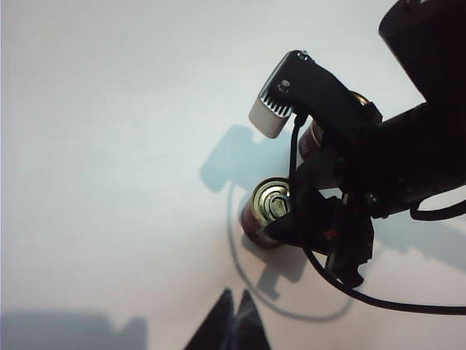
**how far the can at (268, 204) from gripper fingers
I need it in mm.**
about 220 millimeters

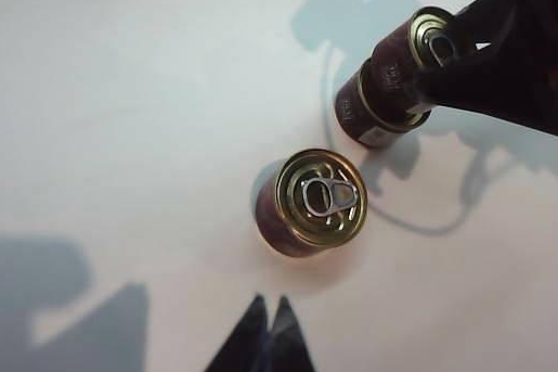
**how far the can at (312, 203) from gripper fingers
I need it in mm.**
about 161 millimeters

